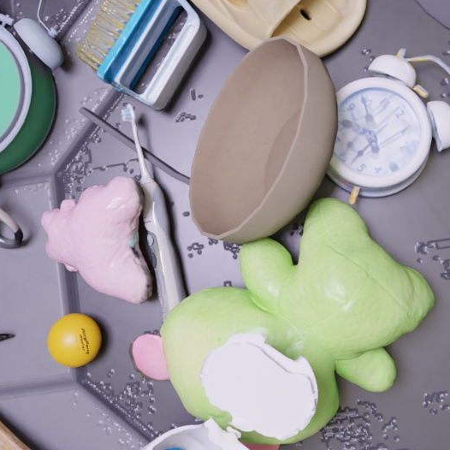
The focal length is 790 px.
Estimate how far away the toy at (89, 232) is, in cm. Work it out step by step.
Edge pixels: (121, 176), (121, 299)
True size ≈ 9.5 cm
Size in the image = 299 - 176 = 123 px
Depth = focal length · true size / size in the image = 790 · 9.5 / 123 = 61.0 cm
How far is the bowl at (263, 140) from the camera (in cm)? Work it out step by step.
Edge pixels: (304, 47), (226, 242)
True size ≈ 15.1 cm
Size in the image = √((304 - 226)² + (242 - 47)²) = 210 px
Depth = focal length · true size / size in the image = 790 · 15.1 / 210 = 56.8 cm
